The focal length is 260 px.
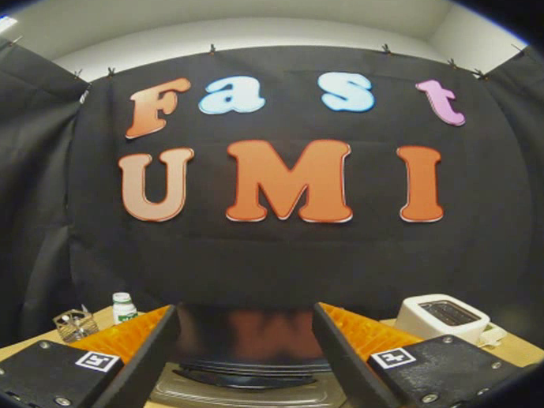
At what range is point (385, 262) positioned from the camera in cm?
71.6

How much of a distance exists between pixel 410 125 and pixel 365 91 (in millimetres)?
198

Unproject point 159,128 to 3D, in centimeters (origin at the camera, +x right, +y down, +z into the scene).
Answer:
(-39.1, -31.8, 82.6)

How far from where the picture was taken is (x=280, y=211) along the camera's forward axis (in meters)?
0.748

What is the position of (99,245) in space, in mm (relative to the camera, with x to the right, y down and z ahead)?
(-653, 176, 819)

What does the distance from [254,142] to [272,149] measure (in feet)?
0.195

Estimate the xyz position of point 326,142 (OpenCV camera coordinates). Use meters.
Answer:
(0.167, -0.214, 0.754)

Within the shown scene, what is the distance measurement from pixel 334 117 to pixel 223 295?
0.734m

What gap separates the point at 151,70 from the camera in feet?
2.776

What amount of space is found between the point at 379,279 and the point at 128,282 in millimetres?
865

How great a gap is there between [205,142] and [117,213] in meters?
0.438

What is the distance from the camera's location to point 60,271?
783 millimetres

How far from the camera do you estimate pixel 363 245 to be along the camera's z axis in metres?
0.726

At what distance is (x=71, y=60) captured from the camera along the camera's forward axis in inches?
40.52

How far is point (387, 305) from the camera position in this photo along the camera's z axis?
0.705 m

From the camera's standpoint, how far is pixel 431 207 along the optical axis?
0.718 metres

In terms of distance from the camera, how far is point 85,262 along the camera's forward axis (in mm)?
821

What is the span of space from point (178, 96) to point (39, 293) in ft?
3.524
